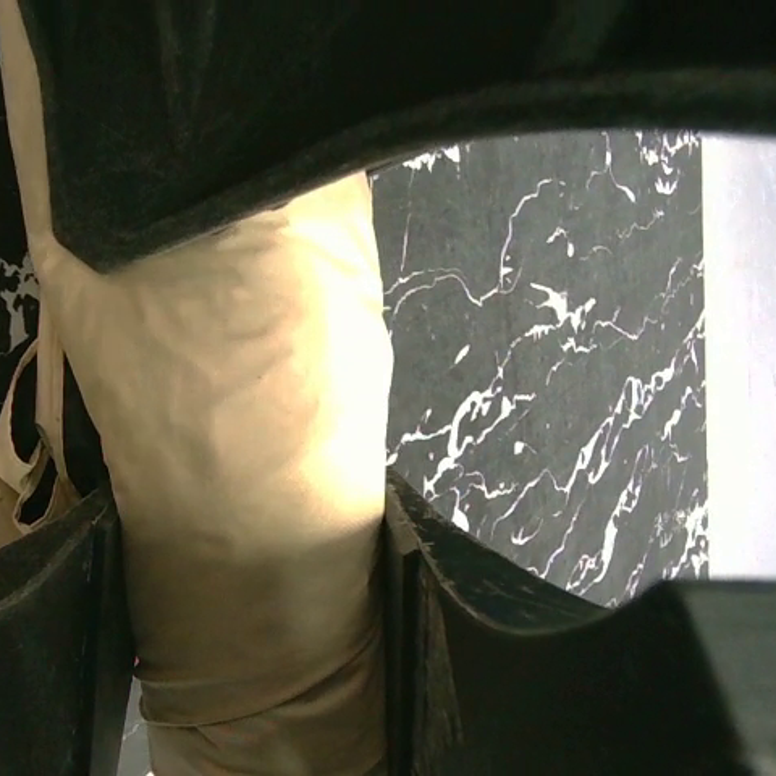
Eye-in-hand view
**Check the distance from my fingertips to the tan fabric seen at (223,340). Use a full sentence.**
The straight-line distance between the gripper tips and the tan fabric seen at (223,340) is 56 millimetres.

